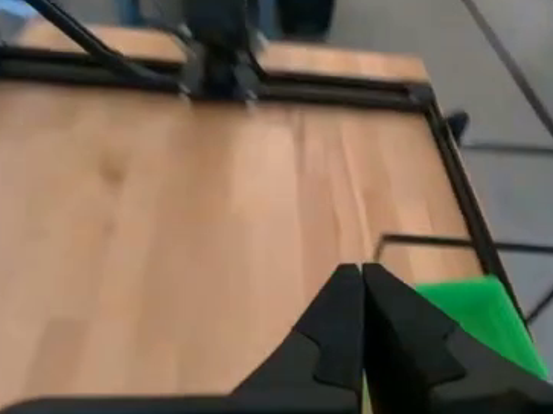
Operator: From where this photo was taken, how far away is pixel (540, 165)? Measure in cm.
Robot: 209.6
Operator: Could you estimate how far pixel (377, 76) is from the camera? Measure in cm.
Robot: 86.5
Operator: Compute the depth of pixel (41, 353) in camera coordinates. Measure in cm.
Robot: 49.5
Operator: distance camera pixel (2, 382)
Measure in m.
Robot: 0.474
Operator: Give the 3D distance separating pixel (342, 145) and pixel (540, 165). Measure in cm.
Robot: 172.0
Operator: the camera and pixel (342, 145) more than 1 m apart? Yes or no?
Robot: no
